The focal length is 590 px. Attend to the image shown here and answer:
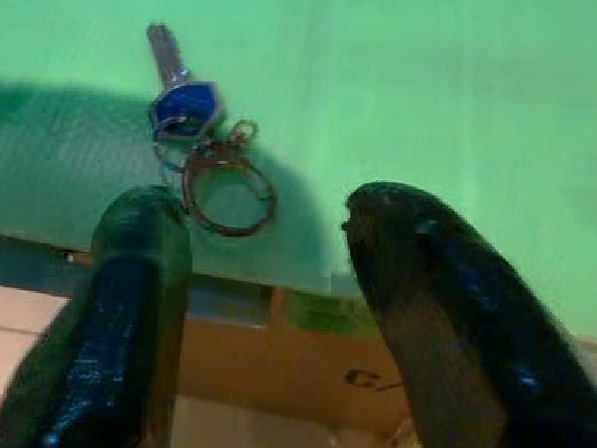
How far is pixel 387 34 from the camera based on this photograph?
0.611 ft

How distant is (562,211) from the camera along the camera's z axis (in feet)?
0.53

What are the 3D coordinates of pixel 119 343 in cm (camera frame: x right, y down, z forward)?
(-1.9, 1.3, 6.2)

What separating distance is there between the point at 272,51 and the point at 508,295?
0.13 meters

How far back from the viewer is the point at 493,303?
71 mm

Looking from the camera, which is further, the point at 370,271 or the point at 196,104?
the point at 196,104

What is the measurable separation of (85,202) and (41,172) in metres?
0.02

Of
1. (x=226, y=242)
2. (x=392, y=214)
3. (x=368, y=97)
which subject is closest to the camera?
(x=392, y=214)

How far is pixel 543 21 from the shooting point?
191mm

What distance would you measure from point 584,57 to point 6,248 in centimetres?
17.7

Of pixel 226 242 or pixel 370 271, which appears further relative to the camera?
pixel 226 242

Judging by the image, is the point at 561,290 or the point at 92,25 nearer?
the point at 561,290

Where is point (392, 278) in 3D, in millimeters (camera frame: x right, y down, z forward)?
(14, 8, 90)

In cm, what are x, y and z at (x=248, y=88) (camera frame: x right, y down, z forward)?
(-1.5, -4.1, 17.4)

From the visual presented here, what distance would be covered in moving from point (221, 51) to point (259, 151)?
40 mm

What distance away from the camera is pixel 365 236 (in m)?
0.10

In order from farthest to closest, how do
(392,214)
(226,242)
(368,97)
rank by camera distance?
(368,97)
(226,242)
(392,214)

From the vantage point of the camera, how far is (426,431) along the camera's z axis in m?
0.08

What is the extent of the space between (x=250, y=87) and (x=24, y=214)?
74mm

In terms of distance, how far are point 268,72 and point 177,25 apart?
36 millimetres

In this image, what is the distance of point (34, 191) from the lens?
156 mm

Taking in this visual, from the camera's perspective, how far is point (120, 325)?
0.06 meters

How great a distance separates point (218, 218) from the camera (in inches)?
6.04
